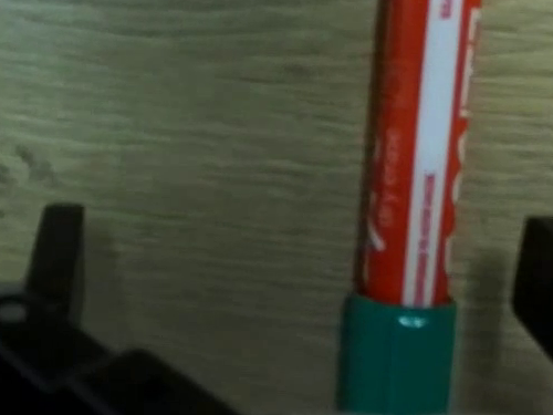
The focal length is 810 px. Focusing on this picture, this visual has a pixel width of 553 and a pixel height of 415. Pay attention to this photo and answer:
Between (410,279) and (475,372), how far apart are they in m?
0.031

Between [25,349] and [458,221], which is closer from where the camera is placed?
[25,349]

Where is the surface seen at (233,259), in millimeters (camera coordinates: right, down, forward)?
(-9, 11, 175)

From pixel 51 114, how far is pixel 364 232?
0.071 metres

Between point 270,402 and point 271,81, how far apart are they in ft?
0.226

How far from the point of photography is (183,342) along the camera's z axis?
0.174 m

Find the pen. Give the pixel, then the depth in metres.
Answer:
(419, 131), 0.169 metres

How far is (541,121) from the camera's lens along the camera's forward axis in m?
0.187

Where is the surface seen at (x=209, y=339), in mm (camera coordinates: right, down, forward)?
(-15, 28, 175)

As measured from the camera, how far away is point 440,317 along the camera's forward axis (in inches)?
6.87

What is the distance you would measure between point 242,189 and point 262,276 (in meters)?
0.019

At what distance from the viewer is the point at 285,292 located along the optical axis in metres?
0.178

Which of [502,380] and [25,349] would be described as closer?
[25,349]

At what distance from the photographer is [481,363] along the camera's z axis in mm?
189

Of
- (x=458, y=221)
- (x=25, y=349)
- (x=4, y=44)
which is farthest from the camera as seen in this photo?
(x=458, y=221)

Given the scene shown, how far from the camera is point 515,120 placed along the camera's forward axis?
0.186 m

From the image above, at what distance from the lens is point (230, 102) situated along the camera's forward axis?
17.4cm

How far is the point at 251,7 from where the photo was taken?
173 mm
